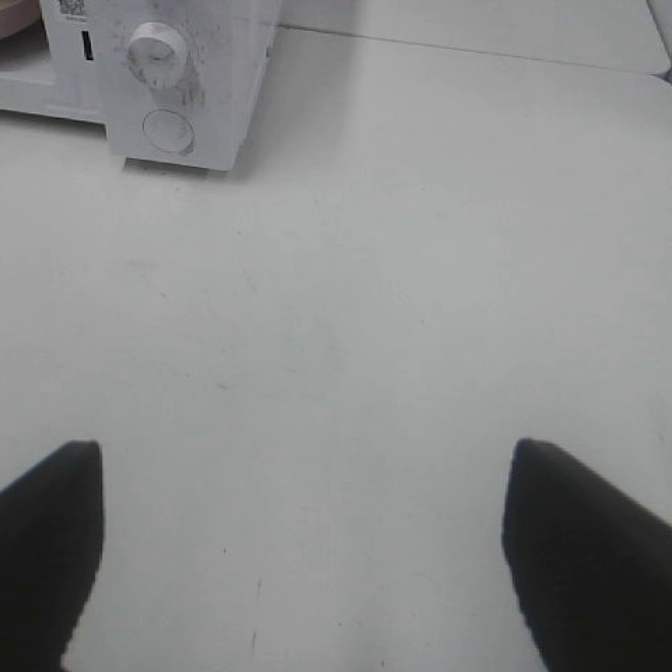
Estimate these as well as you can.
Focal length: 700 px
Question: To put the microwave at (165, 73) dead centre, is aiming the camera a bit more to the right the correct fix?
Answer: No.

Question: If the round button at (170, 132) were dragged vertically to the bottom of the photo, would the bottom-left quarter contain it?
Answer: Yes.

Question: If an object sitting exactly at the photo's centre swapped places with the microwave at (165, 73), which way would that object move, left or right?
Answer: Left.

